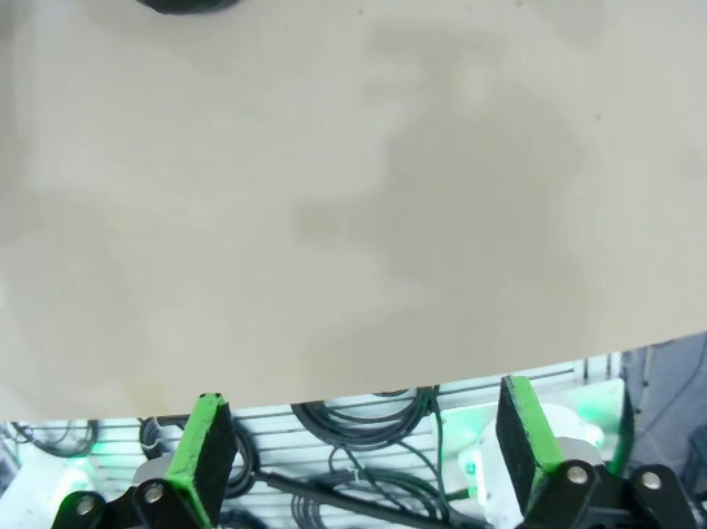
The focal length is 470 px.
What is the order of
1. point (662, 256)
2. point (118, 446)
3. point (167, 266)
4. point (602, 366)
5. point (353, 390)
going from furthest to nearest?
point (118, 446) > point (602, 366) > point (353, 390) > point (167, 266) > point (662, 256)

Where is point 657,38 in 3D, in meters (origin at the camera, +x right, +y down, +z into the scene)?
(0.198, -0.152, 0.238)

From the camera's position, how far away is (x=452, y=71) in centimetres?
26.9

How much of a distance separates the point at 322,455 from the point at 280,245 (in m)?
0.382

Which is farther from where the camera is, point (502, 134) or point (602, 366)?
point (602, 366)

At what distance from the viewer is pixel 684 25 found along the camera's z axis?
9.02 inches

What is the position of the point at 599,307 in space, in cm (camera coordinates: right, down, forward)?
(18.3, 3.0, 31.5)

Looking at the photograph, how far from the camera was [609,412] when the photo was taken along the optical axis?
50.4cm

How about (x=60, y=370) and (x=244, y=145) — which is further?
(x=60, y=370)

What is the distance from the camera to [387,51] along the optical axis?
0.884ft

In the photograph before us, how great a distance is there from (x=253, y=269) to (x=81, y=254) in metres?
0.160

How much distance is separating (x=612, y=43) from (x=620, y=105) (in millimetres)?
42

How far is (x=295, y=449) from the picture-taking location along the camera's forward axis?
598 mm

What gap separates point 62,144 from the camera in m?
0.317

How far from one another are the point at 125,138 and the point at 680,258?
16.55 inches

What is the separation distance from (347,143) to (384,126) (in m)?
0.026

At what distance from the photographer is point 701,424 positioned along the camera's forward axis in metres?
1.349

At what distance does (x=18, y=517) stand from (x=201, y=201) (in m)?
0.672

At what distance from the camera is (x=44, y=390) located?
427 mm

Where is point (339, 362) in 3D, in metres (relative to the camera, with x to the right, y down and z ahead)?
(-0.011, 0.076, 0.359)

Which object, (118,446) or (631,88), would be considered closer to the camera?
(631,88)

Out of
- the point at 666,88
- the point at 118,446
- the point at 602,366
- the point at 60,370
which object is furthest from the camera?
the point at 118,446

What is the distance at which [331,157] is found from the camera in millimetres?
300
